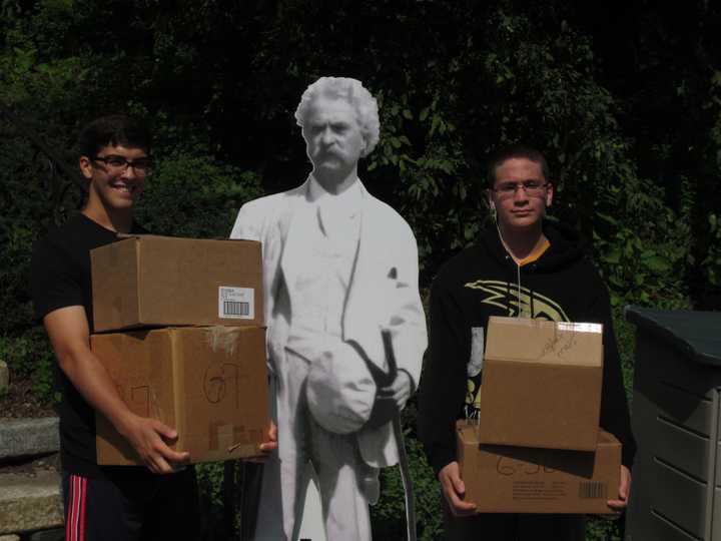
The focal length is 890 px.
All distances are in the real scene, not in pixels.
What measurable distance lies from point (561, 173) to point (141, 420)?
4696 millimetres

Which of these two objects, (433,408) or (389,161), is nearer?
(433,408)

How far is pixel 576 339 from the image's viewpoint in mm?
2512

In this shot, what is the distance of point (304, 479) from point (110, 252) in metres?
1.20

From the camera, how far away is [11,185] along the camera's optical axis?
553 centimetres

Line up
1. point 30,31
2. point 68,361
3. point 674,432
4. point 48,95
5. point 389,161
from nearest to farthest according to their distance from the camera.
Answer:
point 68,361
point 674,432
point 389,161
point 48,95
point 30,31

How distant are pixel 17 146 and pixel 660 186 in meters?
5.57

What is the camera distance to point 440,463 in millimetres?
2660

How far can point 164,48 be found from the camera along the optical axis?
8.02m

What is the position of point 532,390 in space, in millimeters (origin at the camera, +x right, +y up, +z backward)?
(473, -329, -2459)

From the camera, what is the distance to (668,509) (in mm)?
3506

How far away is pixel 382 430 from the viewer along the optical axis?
3.27 metres

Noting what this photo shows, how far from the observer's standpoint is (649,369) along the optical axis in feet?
12.1

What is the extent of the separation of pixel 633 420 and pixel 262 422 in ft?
6.16

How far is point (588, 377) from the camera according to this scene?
2459 mm

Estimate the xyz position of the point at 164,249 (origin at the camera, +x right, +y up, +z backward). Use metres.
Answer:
(-0.55, 0.06, -2.49)

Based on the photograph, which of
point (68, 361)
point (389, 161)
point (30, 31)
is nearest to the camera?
point (68, 361)

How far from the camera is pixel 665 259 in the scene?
7887 mm

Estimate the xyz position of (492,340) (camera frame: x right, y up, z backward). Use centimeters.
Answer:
(37, -19, -250)

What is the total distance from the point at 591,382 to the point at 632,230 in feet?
17.9

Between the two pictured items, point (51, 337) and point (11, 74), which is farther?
point (11, 74)

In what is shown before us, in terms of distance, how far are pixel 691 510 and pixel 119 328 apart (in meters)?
2.20

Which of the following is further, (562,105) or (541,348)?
(562,105)
